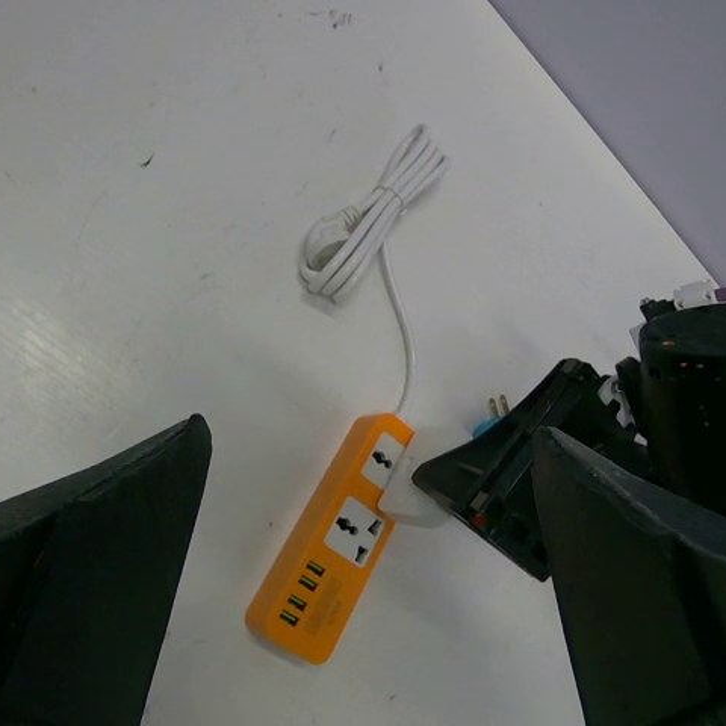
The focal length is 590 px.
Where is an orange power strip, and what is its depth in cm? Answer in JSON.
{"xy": [306, 601], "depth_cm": 34.8}
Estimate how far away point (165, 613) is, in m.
0.124
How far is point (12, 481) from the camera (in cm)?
30.6
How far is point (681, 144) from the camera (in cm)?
61.8
